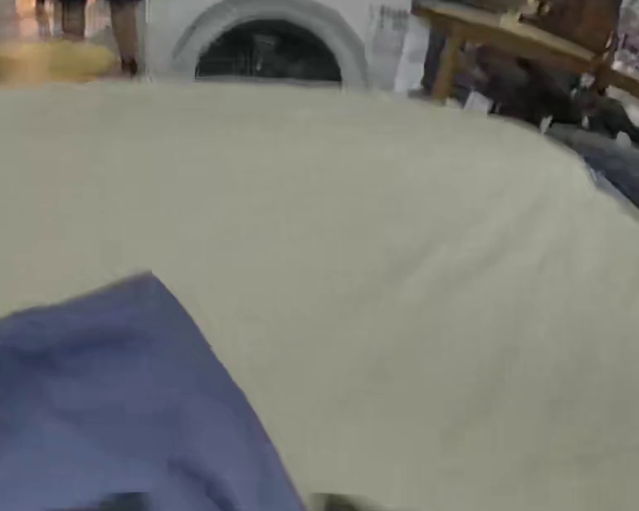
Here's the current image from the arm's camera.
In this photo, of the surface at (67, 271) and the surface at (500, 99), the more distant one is the surface at (500, 99).
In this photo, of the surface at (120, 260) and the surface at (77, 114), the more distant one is the surface at (77, 114).
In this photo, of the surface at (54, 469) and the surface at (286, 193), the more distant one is the surface at (286, 193).
